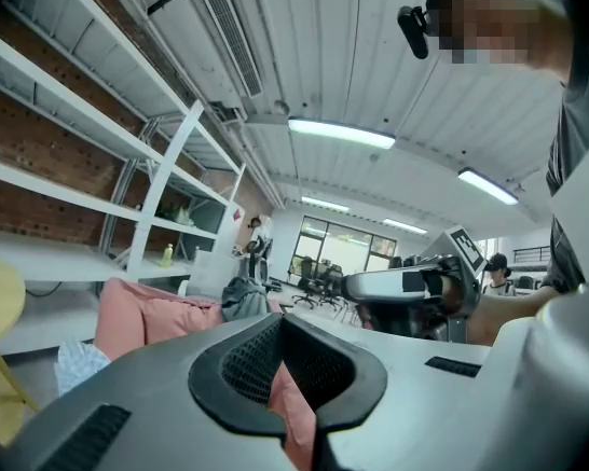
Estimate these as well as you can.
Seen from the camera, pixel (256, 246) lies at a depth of 1.6 m.
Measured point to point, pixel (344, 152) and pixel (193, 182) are 2.3 m apart.
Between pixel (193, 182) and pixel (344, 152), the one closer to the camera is pixel (193, 182).
